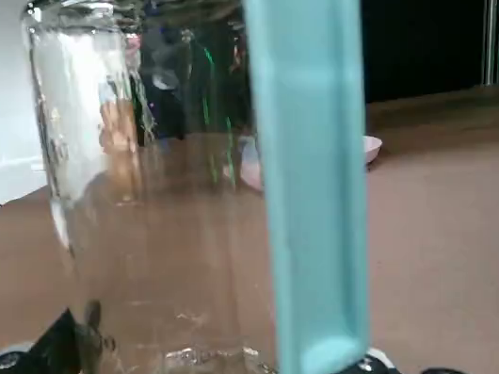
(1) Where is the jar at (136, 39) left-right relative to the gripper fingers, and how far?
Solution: 0.011 metres to the left
